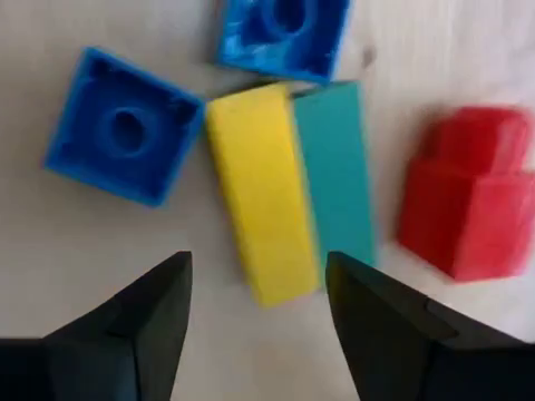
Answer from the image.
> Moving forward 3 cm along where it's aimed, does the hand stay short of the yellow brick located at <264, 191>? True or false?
false
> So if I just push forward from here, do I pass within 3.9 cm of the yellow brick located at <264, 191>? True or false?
true
